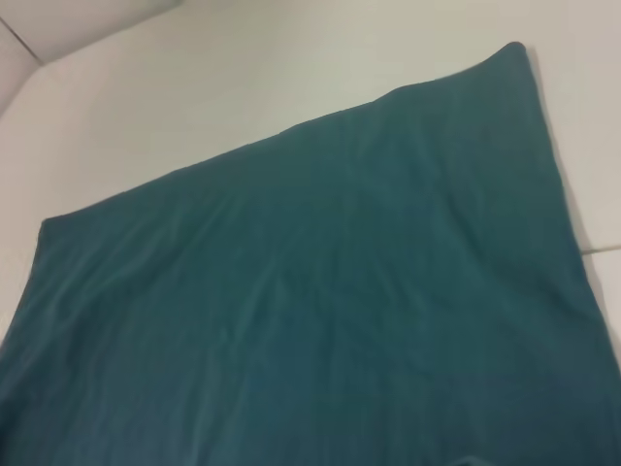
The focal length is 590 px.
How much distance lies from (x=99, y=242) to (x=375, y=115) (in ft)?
1.03

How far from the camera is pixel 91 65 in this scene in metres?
1.00

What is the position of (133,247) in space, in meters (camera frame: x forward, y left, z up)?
(0.582, 0.181, -0.012)

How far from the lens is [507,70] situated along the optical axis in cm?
48.7

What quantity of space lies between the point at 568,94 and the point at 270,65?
36.6 centimetres

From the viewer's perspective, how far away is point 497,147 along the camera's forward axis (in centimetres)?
43.9

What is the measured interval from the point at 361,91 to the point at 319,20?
18.7 cm

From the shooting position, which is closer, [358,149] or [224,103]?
[358,149]

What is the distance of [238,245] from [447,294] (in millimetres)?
203

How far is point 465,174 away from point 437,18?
0.750ft

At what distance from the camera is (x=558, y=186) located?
389 millimetres

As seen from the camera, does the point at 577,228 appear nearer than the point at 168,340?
Yes

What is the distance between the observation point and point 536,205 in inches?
15.27

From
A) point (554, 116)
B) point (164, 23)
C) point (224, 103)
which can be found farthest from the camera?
point (164, 23)

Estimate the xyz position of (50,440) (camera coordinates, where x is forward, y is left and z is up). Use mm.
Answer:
(458, 205, -159)

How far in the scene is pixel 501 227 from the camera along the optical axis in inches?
15.34

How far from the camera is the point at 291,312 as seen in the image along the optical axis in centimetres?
42.8

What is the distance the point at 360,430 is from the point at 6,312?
0.45 m

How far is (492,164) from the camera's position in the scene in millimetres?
429

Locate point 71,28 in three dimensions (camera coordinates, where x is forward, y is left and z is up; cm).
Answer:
(104.7, 43.3, 36.4)

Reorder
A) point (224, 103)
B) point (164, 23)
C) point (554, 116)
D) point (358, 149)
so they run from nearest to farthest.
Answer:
point (554, 116) < point (358, 149) < point (224, 103) < point (164, 23)

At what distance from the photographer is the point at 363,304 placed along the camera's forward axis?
1.319ft

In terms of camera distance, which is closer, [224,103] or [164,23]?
[224,103]
